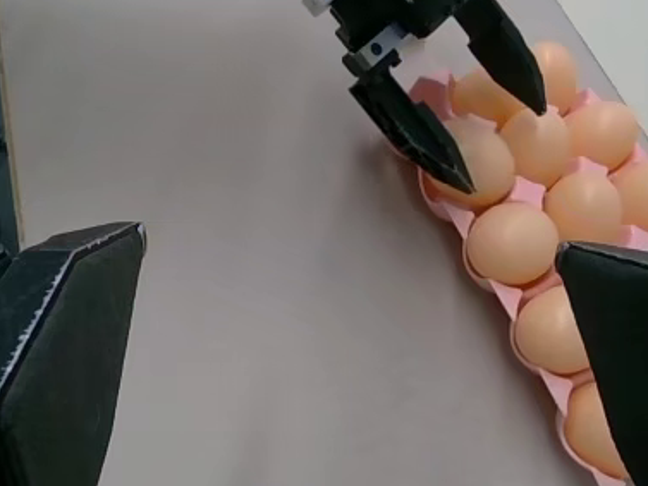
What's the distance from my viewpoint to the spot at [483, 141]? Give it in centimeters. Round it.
I'd say 35 centimeters.
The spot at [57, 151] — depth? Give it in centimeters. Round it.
34 centimeters or so.
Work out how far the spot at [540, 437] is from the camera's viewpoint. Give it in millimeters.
326 millimeters.
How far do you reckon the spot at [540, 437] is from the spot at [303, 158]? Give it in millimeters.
The distance is about 183 millimeters.
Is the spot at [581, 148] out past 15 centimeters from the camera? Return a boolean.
True
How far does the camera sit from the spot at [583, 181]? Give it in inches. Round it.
Looks like 14 inches.
